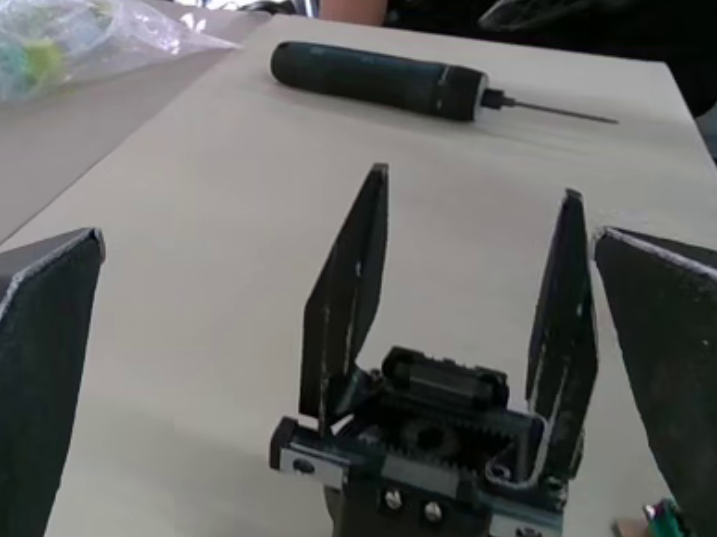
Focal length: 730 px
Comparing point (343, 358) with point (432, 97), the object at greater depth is point (432, 97).
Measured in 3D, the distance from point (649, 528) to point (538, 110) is 0.388 metres.
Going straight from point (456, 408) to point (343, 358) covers 0.043 metres.
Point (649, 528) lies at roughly 0.256 metres from the camera.
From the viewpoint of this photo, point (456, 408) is 0.215 metres away.
